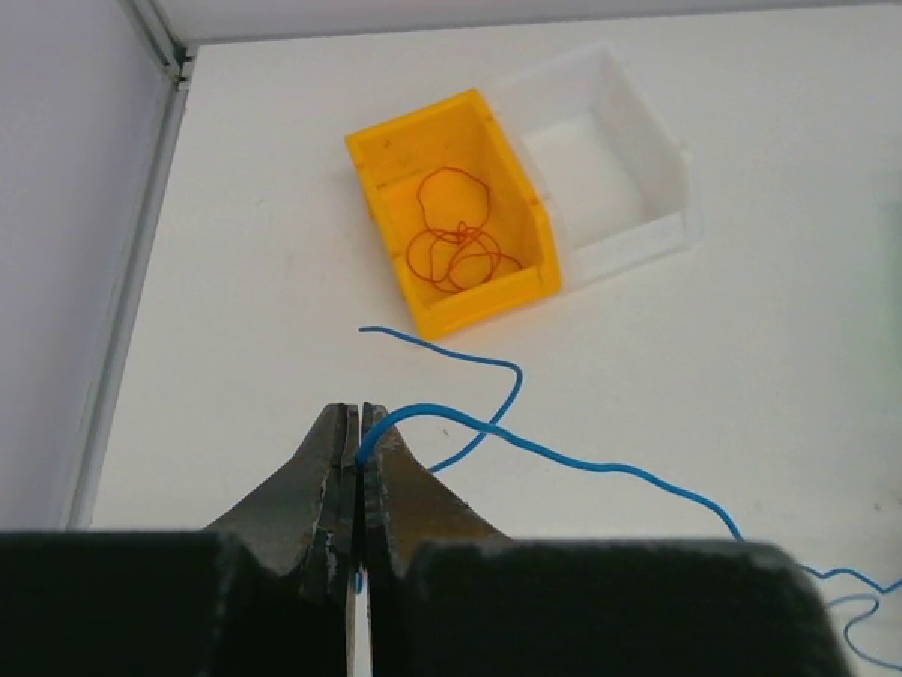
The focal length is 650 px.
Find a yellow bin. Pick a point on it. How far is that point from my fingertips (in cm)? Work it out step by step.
Where the fingertips would meet: pixel (359, 419), depth ~ 14.9 cm
Yellow bin: pixel (451, 197), depth ~ 57.8 cm
Ahead = object depth - fingertip depth = 57.8 - 14.9 = 42.9 cm
Right of the fingertips ~ 7.9 cm
Down from the fingertips ~ -14.5 cm
Straight-line distance = sqrt(ahead**2 + right**2 + down**2) = sqrt(42.9**2 + 7.9**2 + (-14.5)**2) = 46.0 cm
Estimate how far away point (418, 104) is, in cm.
63.0
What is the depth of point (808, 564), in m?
0.440
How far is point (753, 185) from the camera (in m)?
0.556
